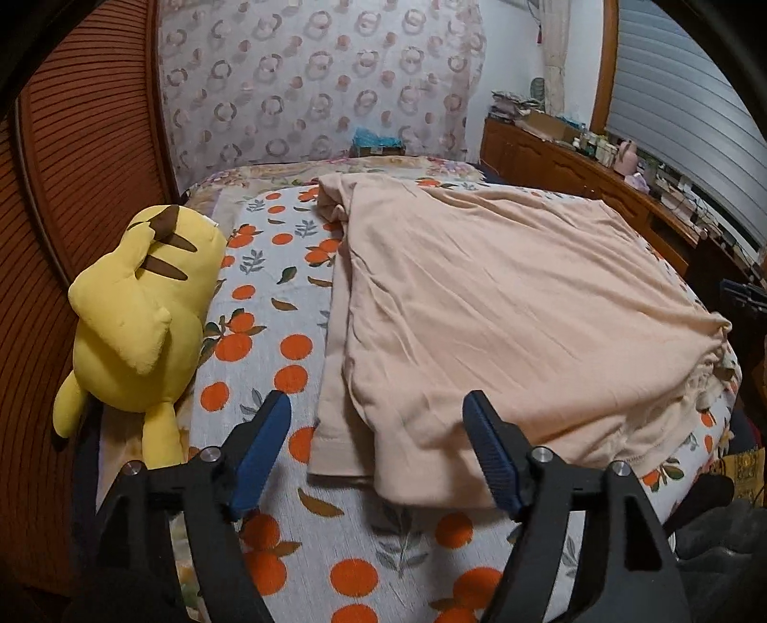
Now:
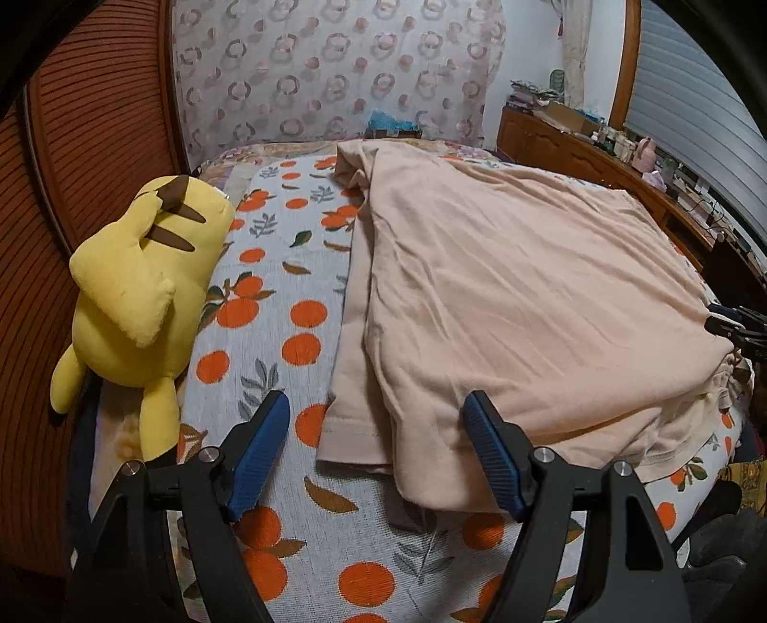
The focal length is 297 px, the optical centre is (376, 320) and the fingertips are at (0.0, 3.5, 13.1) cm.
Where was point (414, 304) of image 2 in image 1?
[387, 335]
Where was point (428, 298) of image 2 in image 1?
[399, 329]
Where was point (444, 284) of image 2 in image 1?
[414, 316]
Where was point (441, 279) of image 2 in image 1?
[411, 311]
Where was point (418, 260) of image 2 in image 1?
[390, 295]
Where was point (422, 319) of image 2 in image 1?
[393, 349]
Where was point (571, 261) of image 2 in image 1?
[540, 281]
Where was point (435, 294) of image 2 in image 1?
[405, 325]
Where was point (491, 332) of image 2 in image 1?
[456, 357]
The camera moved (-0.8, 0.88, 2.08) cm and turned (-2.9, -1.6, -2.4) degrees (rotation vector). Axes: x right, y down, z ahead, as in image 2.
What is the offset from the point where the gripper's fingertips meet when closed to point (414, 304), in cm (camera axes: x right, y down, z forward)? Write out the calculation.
In image 1: (387, 335)
Lens distortion: small
With the camera's turn undone = (387, 335) rotated by (2.9, 1.6, 2.4) degrees = (395, 321)
Shift in x = 395 − 414 = -19 px
Pixels from centre = 395 − 376 = 19 px
Depth = (focal length × move right − pixels from centre × move ahead) / shift = (297 × (-0.8) − 19 × 2.08) / (-19) = (-237.6 − 39.52) / (-19) = -277.12 / (-19) = 14.6 cm
Right of the camera = (x − centre x) × depth / focal length = (414 − 376) × 14.6 / 297 = 1.9 cm
Down from the camera = (y − centre y) × depth / focal length = (304 − 320) × 14.6 / 297 = -0.8 cm
From the fingertips = (right, down, depth) − fingertips = (1.9, -0.8, 14.6) − (0.0, 3.5, 13.1) = (1.9, -4.3, 1.5) cm
Between the fingers? no
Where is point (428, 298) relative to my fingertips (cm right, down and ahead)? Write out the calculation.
In image 1: (399, 329)
Lens distortion: small
With the camera's turn undone = (399, 329) rotated by (2.9, 1.6, 2.4) degrees = (407, 315)
Shift in x = 407 − 428 = -21 px
Pixels from centre = 407 − 376 = 31 px
Depth = (focal length × move right − pixels from centre × move ahead) / shift = (297 × (-0.8) − 31 × 2.08) / (-21) = (-237.6 − 64.48) / (-21) = -302.08 / (-21) = 14.4 cm
Right of the camera = (x − centre x) × depth / focal length = (428 − 376) × 14.4 / 297 = 2.5 cm
Down from the camera = (y − centre y) × depth / focal length = (298 − 320) × 14.4 / 297 = -1.1 cm
From the fingertips = (right, down, depth) − fingertips = (2.5, -1.1, 14.4) − (0.0, 3.5, 13.1) = (2.5, -4.6, 1.3) cm
Between the fingers? no
